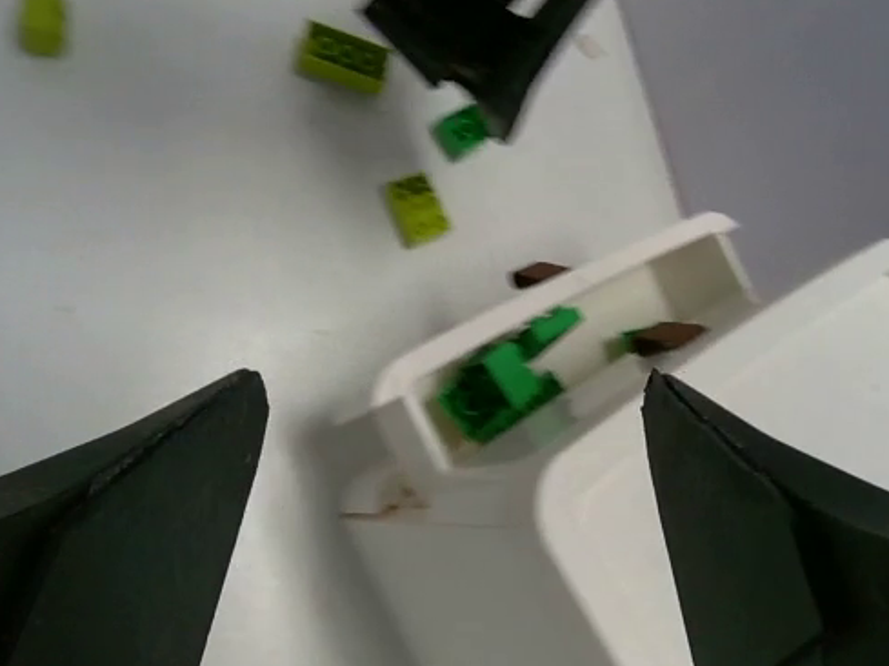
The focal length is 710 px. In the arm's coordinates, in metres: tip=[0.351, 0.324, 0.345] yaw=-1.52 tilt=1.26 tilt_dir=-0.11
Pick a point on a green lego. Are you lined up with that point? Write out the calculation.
Green lego: pixel (40, 4)
Going straight down, the gripper lands at: (238, 496)
Gap right in the image ~ -0.152 m
Gap up in the image ~ 0.276 m
Image right, in the arm's axes = (cos(yaw), sin(yaw)) = (cos(-1.52), sin(-1.52)) = (0.051, -0.999)
Image up, in the arm's axes = (-sin(yaw), cos(yaw)) = (0.999, 0.051)
Move = gap right * image right + gap up * image up = -0.152 * (0.051, -0.999) + 0.276 * (0.999, 0.051) = (0.268, 0.166) m
New position = tip + move = (0.351, 0.324) + (0.268, 0.166) = (0.619, 0.490) m
Distance to move = sqrt(0.268**2 + 0.166**2) = 0.315 m
Lined up (within 0.02 m)? 0.315 >= 0.02, so no
